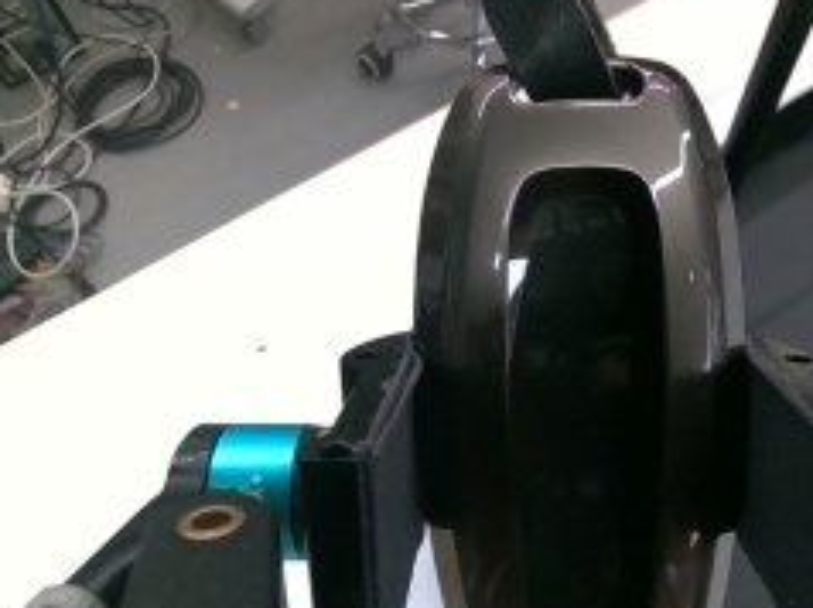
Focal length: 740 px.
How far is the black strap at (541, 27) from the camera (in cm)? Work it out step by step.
Physical span ≈ 1.1 cm
Edges: (500, 47), (593, 4)
Apparent span = sqrt((593 - 500)^2 + (47 - 4)^2) = 102 px
Distance = focal length * physical span / apparent span = 740 * 1.1 / 102 = 8.0 cm
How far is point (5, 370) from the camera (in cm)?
30.3
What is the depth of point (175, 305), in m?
0.312
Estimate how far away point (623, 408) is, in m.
0.081
